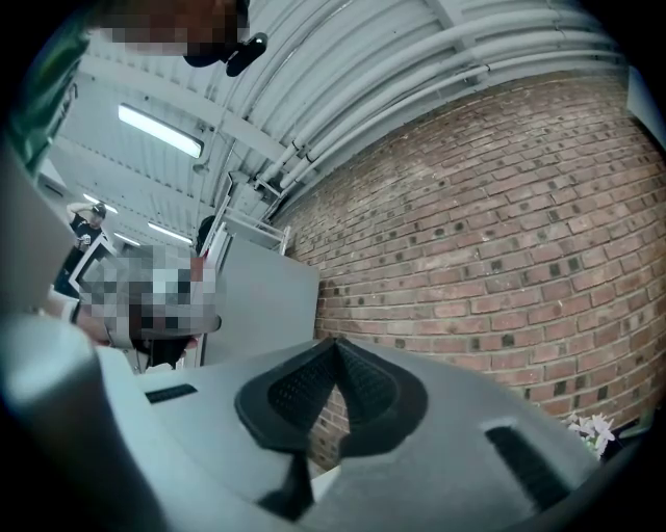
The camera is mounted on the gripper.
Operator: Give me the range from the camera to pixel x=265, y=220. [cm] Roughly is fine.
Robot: 220
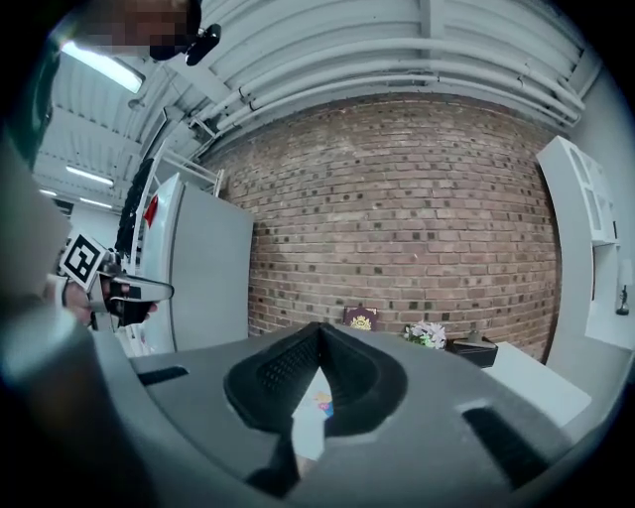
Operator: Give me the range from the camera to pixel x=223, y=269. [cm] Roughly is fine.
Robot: 74
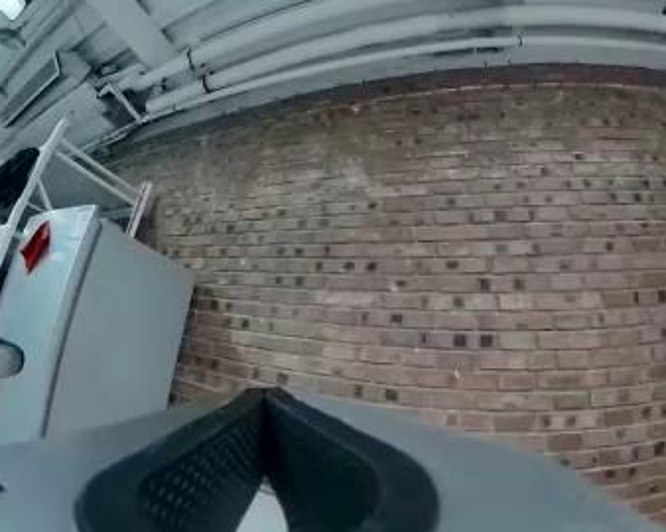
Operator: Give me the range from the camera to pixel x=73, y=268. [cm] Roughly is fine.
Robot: 60
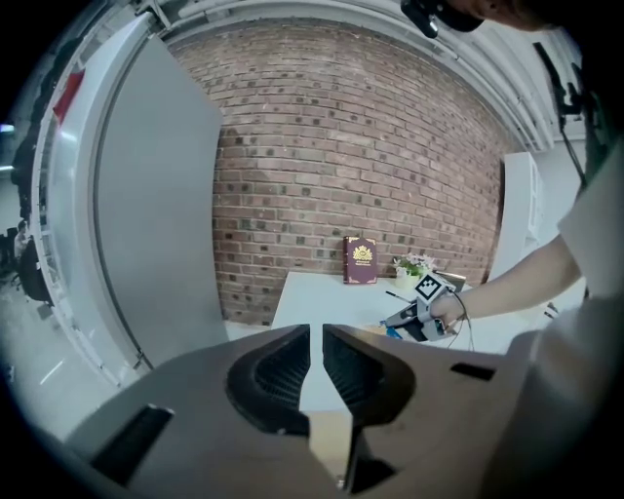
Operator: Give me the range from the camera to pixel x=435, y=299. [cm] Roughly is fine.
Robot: 27
